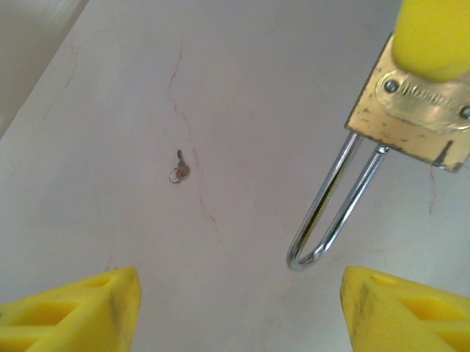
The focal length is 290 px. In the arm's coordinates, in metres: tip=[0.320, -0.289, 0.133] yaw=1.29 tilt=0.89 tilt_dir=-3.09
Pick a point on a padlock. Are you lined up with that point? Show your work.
Padlock: pixel (411, 116)
Spot straight below the gripper: (305, 284)
Gap right in the image ~ 0.054 m
Gap up in the image ~ 0.037 m
Image right, in the arm's axes = (cos(yaw), sin(yaw)) = (cos(1.29), sin(1.29)) = (0.277, 0.961)
Image up, in the arm's axes = (-sin(yaw), cos(yaw)) = (-0.961, 0.277)
Move = gap right * image right + gap up * image up = 0.054 * (0.277, 0.961) + 0.037 * (-0.961, 0.277) = (-0.021, 0.062) m
Target = tip + move = (0.320, -0.289) + (-0.021, 0.062) = (0.299, -0.227) m
Distance to move = sqrt((-0.021)**2 + 0.062**2) = 0.065 m
Lined up (within 0.02 m)? 0.065 >= 0.02, so no
